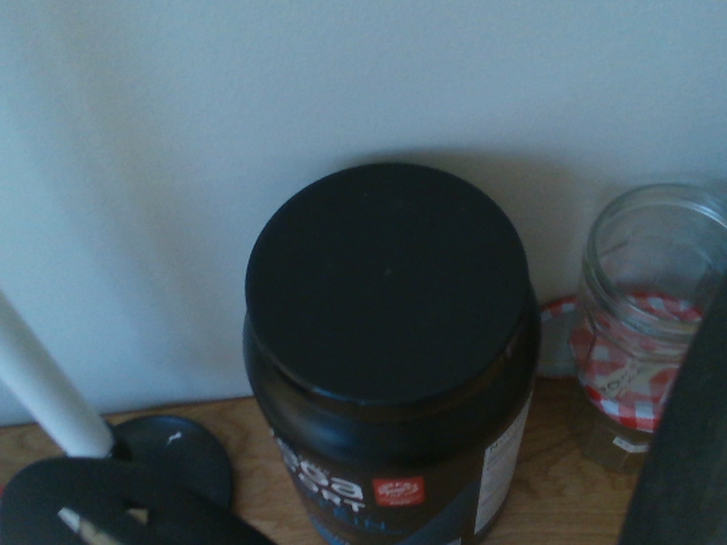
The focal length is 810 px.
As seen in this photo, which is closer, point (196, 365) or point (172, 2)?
point (172, 2)

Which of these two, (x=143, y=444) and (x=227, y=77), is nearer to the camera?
(x=227, y=77)

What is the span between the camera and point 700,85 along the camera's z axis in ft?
1.167

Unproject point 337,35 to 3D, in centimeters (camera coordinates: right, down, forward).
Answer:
(-1.0, -9.4, 32.6)

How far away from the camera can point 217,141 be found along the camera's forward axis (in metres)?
0.370

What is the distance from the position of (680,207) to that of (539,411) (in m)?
0.195

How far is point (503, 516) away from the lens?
20.35 inches

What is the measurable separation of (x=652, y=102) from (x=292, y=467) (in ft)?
0.771

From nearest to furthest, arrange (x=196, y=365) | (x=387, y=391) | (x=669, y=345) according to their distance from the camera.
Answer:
(x=387, y=391) < (x=669, y=345) < (x=196, y=365)

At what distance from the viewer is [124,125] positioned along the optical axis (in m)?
0.360

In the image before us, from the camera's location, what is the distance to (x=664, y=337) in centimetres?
38.7

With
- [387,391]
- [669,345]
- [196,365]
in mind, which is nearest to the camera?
[387,391]

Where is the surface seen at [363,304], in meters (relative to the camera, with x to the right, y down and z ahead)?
(0.000, 0.013, 0.322)

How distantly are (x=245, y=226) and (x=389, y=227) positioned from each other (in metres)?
0.105

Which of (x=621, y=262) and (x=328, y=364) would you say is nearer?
(x=328, y=364)

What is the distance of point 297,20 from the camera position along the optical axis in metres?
0.320

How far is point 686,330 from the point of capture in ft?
1.247

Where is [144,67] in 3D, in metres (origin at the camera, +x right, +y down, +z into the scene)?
(-0.088, -0.083, 0.335)

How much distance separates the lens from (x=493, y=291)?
322 mm

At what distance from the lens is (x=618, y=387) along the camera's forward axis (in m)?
0.444

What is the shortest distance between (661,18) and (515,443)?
0.653ft

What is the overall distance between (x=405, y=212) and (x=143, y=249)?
15.7 centimetres

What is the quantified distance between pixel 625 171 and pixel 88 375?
1.168 feet
